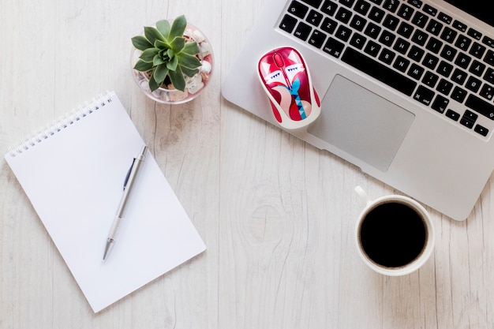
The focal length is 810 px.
Question: What's the camera depth reading for the white coffee mug seen at (394, 234), in mm? Number only.
Answer: 888

Question: depth from camera for the spot at pixel (470, 226)
Measure in mm. Number only.
Answer: 932

Question: the depth at the glass plant pot seen at (190, 82), in mm? Number only.
Answer: 888

Question: What is the depth value of the spiral notebook seen at (93, 198), in mm? Number only.
Answer: 932

